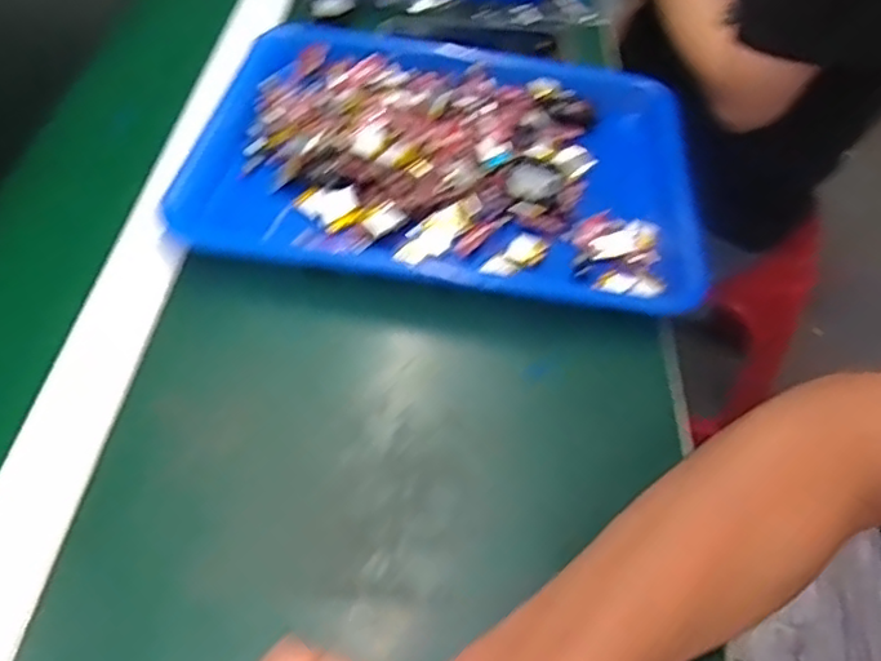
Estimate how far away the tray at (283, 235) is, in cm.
52.7
